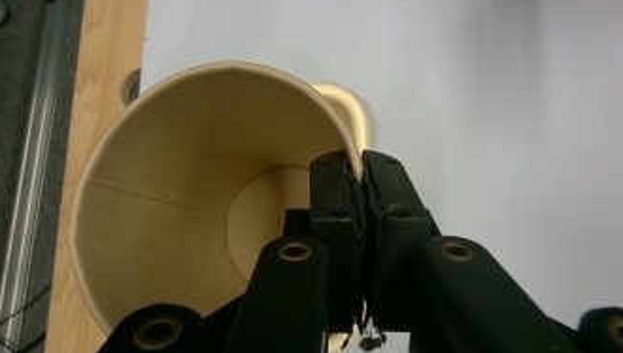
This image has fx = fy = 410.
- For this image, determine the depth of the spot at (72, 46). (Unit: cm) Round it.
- 137 centimeters
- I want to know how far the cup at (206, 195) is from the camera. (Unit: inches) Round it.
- 7 inches
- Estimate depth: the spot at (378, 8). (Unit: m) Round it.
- 0.41 meters
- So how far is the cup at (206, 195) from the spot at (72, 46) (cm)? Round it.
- 149 centimeters
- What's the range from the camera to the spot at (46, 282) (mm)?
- 1211 millimeters
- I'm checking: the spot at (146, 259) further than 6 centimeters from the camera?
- Yes
